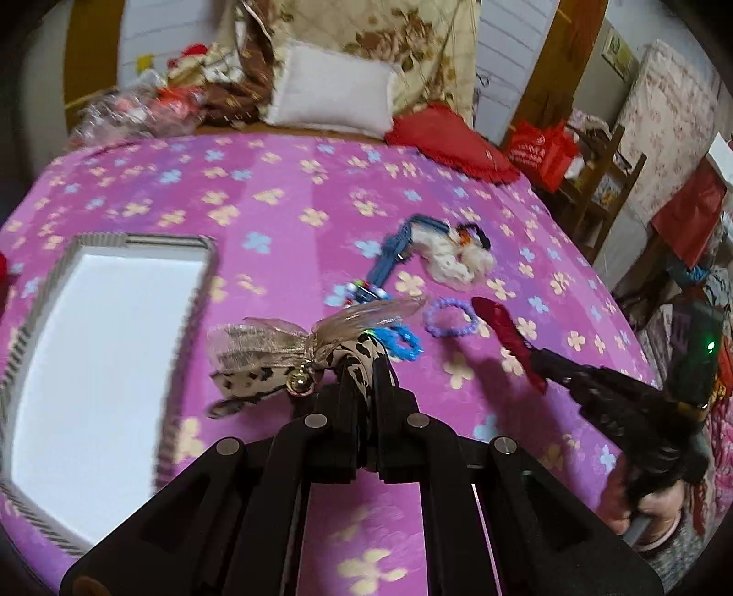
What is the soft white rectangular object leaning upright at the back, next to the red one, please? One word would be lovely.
Pillow
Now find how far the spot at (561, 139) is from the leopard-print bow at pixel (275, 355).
about 140.8 cm
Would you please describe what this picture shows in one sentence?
A black gripper holds a leopard-print bow above a bed with a pink floral cover, where beaded bracelets and other small accessories lie beside a white tray with a striped rim, while a second gripper on the right holds a dark red item.
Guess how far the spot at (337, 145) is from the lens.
about 58.6 cm
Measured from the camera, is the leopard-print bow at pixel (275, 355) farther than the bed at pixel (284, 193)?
no
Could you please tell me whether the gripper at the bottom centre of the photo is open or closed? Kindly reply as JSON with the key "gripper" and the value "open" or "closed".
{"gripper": "closed"}
